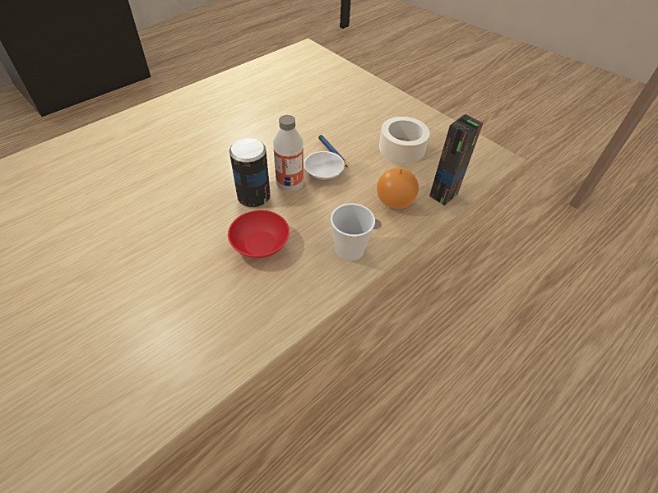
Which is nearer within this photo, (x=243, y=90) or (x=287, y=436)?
(x=243, y=90)

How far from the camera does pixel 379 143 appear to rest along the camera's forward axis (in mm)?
995

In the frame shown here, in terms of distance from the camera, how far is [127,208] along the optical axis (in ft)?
2.810

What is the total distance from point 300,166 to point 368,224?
19.8 cm

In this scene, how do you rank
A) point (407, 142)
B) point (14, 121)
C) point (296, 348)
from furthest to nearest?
point (14, 121) → point (407, 142) → point (296, 348)

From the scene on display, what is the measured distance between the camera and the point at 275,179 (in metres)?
0.907

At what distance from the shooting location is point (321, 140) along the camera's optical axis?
100.2 cm

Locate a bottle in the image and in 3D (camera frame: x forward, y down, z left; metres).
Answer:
(289,155), at (0.831, -0.171, 0.075)

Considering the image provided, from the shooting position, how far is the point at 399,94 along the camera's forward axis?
114.8cm

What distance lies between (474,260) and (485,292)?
0.155m

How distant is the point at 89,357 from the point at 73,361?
22 mm

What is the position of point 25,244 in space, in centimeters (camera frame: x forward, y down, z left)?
(79.2, -0.4, 54.5)

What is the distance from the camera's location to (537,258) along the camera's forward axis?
1760 mm

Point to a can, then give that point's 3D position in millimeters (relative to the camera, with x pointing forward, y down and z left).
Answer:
(250, 172), at (795, -134, 142)

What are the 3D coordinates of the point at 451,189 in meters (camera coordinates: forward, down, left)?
(0.860, -0.111, -0.238)

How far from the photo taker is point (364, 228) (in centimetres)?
78.8

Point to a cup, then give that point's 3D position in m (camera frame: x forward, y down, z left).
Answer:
[353,225], at (0.800, -0.038, -0.044)

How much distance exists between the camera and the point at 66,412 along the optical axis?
23.95 inches

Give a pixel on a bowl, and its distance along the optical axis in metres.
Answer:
[323, 165], 0.951 metres

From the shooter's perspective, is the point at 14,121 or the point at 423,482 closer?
the point at 423,482

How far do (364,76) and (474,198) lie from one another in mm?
509
